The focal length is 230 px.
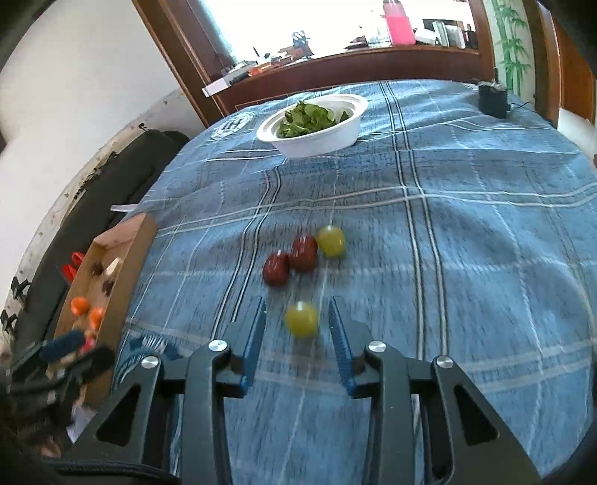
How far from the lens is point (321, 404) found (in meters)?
0.113

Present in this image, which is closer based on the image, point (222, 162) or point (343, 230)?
point (343, 230)

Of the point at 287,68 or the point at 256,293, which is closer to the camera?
the point at 256,293

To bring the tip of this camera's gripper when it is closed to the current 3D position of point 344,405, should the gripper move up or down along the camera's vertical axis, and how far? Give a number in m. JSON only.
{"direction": "down", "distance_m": 0.056}

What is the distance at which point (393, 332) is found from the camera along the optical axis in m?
0.126

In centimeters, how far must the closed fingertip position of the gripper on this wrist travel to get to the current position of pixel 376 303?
5.4

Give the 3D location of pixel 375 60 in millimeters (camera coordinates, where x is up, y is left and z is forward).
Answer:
(549, -236, 486)

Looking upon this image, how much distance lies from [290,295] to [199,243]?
14.3 centimetres

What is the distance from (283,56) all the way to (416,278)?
0.995 meters

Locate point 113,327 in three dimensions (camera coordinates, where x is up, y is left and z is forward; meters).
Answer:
(-0.099, 0.223, 0.203)

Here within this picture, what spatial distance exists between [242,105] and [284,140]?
36.62 inches

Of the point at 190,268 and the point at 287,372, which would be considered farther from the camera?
the point at 190,268

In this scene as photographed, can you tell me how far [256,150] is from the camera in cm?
34.7

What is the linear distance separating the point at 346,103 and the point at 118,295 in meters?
0.395

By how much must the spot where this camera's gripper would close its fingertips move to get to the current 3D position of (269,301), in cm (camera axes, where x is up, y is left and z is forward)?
(-0.6, 2.1, 4.5)

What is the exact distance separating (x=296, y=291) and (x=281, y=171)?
15.8 cm

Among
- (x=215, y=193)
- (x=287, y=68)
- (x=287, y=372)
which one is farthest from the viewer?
(x=287, y=68)

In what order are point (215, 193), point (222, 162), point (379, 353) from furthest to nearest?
point (222, 162)
point (215, 193)
point (379, 353)

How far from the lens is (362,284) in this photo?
0.155 m

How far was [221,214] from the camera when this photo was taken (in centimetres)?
27.9

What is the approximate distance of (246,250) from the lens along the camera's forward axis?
21.7 cm

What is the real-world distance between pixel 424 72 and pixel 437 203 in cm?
59.2

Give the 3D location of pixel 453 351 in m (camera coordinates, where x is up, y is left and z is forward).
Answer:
(-0.063, -0.093, 0.102)

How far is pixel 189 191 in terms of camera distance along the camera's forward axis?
1.151ft

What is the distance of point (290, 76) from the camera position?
0.661 m

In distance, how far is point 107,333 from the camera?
0.189 m

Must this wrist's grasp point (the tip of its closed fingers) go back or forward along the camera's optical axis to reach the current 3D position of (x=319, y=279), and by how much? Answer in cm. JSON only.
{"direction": "forward", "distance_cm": 4.2}
